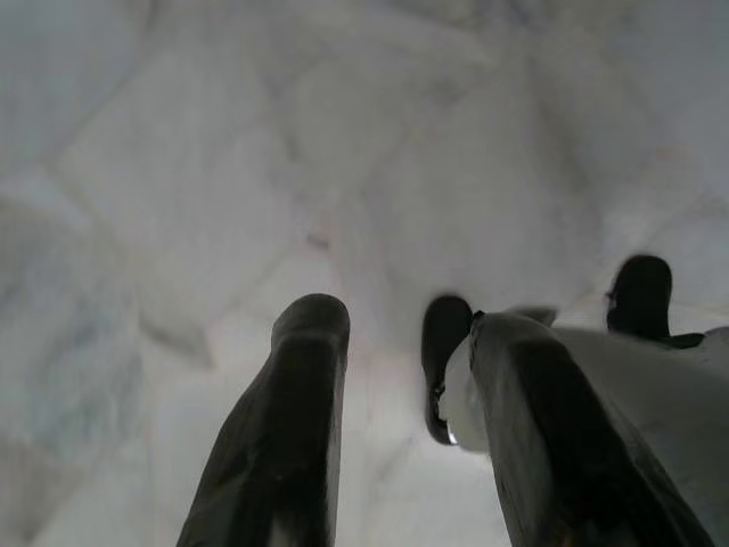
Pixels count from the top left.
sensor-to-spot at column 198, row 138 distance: 25.0 inches
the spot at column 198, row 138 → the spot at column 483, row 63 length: 15.6 inches
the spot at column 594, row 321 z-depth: 24.7 inches
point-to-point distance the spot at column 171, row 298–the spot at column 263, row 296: 5.2 inches
